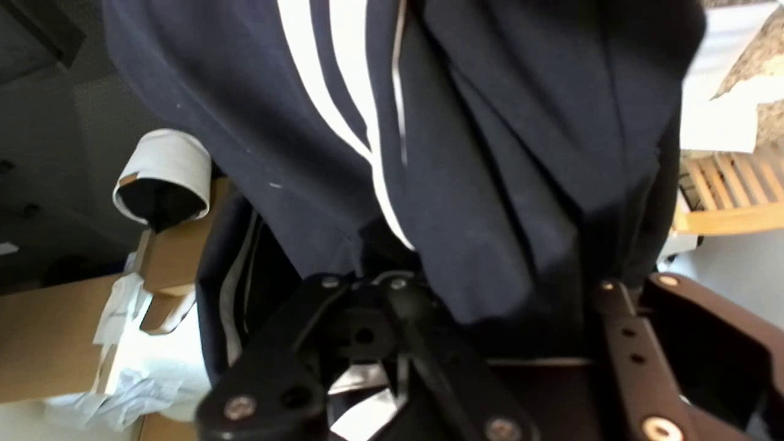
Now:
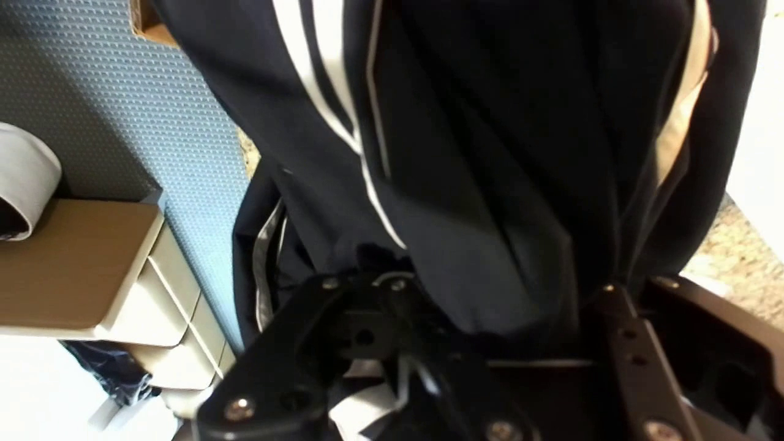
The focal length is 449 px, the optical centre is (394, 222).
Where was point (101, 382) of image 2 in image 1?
hidden
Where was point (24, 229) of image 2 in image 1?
[203, 208]
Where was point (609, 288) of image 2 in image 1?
on the gripper
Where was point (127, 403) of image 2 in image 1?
hidden
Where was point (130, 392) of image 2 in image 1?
hidden
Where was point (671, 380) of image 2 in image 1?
on the gripper
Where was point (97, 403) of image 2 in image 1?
hidden
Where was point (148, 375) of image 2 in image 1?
hidden
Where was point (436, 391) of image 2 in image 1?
on the gripper
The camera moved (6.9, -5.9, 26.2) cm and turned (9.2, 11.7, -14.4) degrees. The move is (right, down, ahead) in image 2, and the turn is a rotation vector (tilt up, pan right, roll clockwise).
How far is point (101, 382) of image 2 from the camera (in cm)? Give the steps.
In image 1: hidden, so can't triangulate
Depth by eye ≈ 261.6 cm
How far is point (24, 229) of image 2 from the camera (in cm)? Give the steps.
In image 1: (203, 208)
Lens distortion: small
With the camera's turn undone = (203, 208) rotated by (-9.2, -11.7, 14.4) degrees = (85, 217)
Parallax in x = 85 − 24 = 61 px
Pixels from centre = 85 − 394 = -309 px
Depth = (focal length × move right − pixels from centre × move ahead) / parallax = (449 × 6.9 − (-309) × 26.2) / 61 = (3098.1 − (-8095.8)) / 61 = 11193.9 / 61 = 183.5 cm
